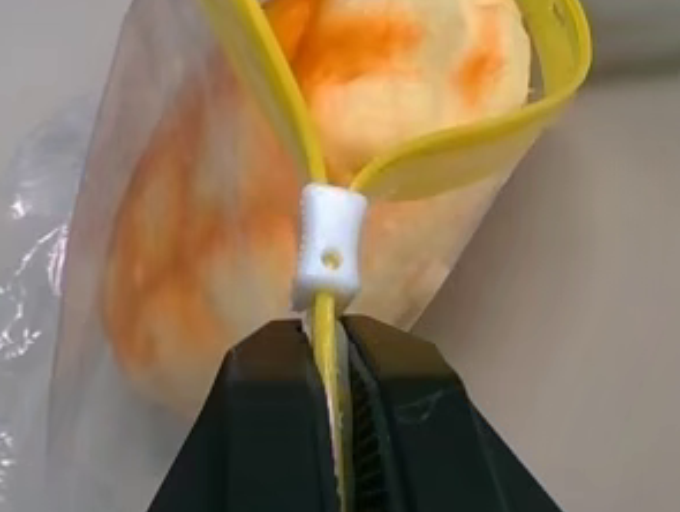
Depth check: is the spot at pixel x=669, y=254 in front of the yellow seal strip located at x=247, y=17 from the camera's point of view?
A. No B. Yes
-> A.
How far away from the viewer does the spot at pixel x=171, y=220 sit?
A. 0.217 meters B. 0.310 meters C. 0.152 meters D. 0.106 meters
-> C.
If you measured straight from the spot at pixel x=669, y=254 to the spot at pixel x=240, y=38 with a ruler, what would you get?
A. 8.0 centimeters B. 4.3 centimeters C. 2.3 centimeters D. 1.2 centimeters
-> A.
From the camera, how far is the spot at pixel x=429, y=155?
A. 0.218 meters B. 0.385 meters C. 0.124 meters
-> C.
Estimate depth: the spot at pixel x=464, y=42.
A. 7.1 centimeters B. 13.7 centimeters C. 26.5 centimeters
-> B.
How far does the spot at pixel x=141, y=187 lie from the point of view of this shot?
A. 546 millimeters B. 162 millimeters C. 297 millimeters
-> B.
